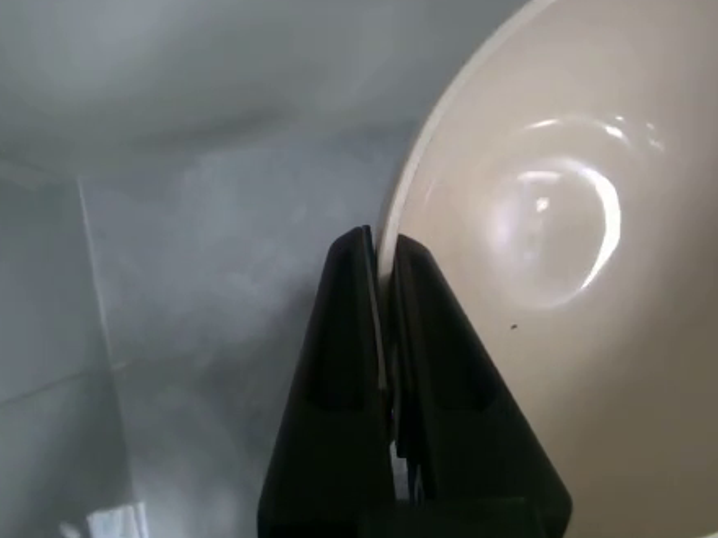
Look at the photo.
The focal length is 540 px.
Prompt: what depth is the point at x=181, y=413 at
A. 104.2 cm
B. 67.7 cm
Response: B

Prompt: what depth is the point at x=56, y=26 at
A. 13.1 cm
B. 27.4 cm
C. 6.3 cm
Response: B

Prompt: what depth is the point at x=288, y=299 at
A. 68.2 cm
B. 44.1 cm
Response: A

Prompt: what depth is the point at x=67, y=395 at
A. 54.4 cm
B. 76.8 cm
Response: A

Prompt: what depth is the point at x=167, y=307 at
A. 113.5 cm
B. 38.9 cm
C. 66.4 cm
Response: C

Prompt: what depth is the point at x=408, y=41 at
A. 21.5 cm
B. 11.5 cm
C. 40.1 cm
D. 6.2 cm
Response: C

